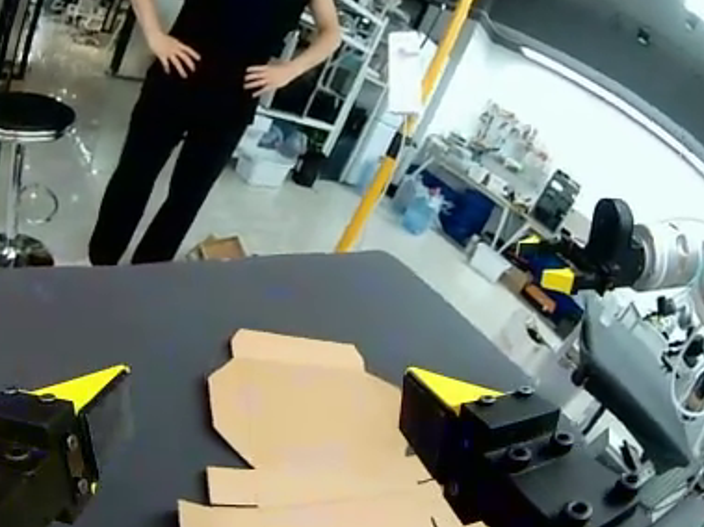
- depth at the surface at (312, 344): 51 centimetres.
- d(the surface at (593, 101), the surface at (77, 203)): 529 centimetres.
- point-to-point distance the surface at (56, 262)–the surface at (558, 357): 268 centimetres.
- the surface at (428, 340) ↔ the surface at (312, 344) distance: 25 centimetres.
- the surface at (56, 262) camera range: 129 centimetres.
